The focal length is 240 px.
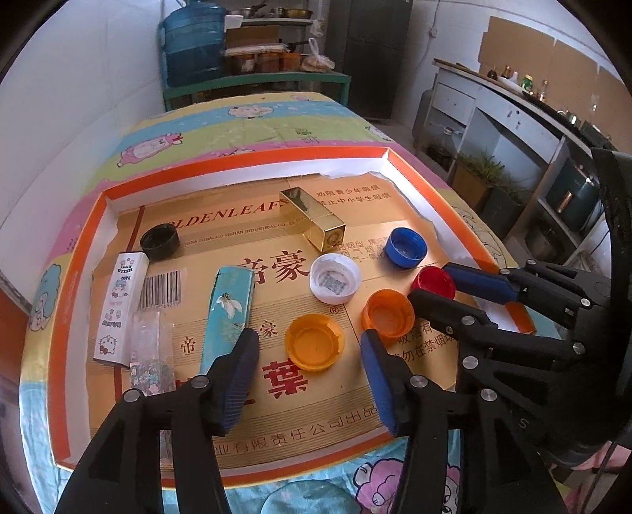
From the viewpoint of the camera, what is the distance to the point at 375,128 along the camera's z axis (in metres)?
0.37

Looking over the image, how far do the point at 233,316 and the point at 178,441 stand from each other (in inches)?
3.05

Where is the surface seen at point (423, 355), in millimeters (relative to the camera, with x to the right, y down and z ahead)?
(68, 51, 130)

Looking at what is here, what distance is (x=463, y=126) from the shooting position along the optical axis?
0.99m

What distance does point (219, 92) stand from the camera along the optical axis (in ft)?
4.15

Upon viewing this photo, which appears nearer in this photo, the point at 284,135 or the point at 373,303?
the point at 373,303

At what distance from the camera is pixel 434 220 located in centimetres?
19.4

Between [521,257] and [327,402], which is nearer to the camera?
[327,402]

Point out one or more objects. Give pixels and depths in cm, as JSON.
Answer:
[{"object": "black cap", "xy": [159, 241], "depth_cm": 15.1}, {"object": "white cartoon-print box", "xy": [119, 307], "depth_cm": 11.4}, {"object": "teal floral box", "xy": [228, 316], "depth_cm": 12.1}, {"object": "yellow-orange cap", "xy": [315, 342], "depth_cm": 12.7}, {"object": "long gold box", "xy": [314, 223], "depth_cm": 15.6}]

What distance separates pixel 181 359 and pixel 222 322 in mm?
35

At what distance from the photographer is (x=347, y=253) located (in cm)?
16.8

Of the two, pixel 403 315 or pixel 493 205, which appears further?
pixel 493 205

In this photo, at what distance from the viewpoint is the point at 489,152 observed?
3.430ft

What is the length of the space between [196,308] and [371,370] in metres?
0.10

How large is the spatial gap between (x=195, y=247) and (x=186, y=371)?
0.09 metres

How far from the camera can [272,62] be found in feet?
2.48

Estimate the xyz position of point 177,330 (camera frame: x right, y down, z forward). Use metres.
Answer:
(-0.077, 0.034, 0.124)

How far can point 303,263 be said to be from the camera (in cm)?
15.9
